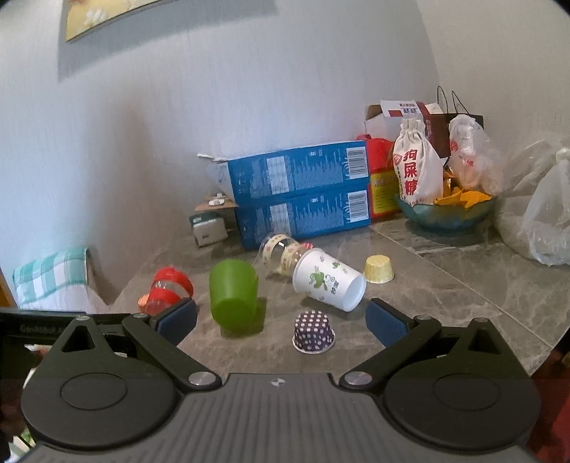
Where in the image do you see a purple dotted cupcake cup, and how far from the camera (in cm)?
(314, 331), 26.4 cm

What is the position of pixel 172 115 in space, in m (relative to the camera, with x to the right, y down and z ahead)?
(-0.326, -0.367, 0.685)

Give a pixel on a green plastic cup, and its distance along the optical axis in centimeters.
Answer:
(233, 295), 31.2 centimeters

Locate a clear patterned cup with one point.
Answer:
[279,251]

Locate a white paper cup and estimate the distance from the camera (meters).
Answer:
[328, 280], 0.308 meters

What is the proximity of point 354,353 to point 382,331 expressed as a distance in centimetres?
16.8

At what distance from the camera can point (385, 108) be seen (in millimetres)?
685

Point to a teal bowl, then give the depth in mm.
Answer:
(445, 214), 425 mm

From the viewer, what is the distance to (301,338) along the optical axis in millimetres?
270

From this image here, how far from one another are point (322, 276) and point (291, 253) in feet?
0.34

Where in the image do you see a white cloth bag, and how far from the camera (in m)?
(415,167), 0.464 m

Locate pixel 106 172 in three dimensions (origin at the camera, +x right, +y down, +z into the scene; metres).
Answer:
(-0.556, -0.210, 0.689)

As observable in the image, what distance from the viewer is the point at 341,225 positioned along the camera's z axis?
599mm

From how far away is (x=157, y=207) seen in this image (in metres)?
0.76

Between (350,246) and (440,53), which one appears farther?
(440,53)

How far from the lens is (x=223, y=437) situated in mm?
38

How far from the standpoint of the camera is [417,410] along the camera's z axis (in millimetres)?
41

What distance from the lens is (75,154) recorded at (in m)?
0.65

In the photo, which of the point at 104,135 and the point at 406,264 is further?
the point at 104,135

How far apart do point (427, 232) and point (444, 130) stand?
1.520ft

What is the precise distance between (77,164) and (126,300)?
1.831 feet

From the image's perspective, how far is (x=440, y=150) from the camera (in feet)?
2.41

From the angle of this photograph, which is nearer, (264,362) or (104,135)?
(264,362)
